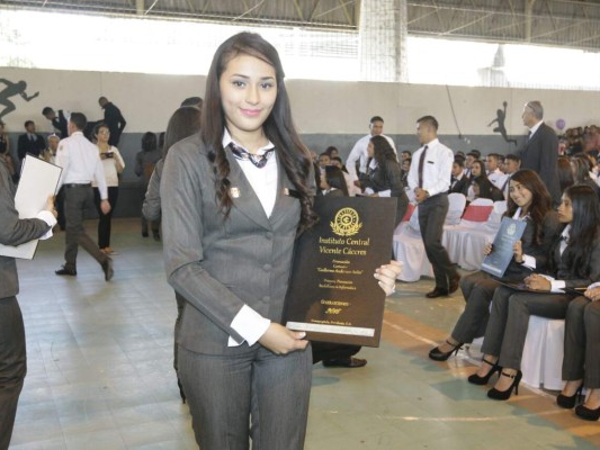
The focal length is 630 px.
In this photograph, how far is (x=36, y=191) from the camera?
2852mm

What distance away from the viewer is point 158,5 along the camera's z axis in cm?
1354

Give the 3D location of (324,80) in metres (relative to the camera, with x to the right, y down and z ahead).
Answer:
(0.55, -3.19, 13.98)

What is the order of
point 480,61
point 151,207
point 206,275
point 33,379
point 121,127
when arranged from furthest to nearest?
point 480,61 → point 121,127 → point 33,379 → point 151,207 → point 206,275

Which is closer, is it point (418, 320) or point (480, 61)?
point (418, 320)

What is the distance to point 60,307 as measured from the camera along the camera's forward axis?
5.80 metres

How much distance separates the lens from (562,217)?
3967 mm

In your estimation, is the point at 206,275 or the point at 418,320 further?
the point at 418,320

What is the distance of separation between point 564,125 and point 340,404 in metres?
14.8

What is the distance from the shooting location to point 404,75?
14933 millimetres

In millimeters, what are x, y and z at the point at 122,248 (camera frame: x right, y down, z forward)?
(-2503, 325, 8959)

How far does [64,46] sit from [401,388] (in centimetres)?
1121

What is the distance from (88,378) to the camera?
4.07 m

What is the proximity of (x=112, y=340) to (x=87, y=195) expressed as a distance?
8.13 ft

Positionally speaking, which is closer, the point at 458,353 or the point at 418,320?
the point at 458,353

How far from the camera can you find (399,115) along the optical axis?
1470cm

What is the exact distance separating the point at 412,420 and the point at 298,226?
217 cm

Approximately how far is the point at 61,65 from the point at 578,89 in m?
13.6

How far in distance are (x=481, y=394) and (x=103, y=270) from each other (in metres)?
4.67

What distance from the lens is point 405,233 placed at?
7.42 metres

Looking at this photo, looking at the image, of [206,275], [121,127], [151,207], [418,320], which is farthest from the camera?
[121,127]

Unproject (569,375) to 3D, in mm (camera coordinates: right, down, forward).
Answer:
(1556, 869, 3650)

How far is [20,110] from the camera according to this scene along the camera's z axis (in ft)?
37.4
